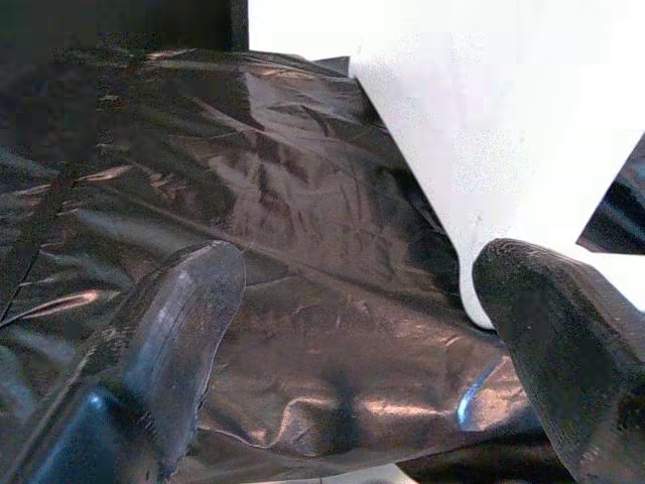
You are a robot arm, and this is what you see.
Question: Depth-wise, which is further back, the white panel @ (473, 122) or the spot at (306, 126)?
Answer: the spot at (306, 126)

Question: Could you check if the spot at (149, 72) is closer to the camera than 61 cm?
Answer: yes

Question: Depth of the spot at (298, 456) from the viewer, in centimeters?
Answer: about 22.2 cm

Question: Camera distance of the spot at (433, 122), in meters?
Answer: about 0.352 m

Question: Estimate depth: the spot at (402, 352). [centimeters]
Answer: about 23.8 cm

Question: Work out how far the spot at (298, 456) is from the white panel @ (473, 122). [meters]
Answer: about 0.245 m

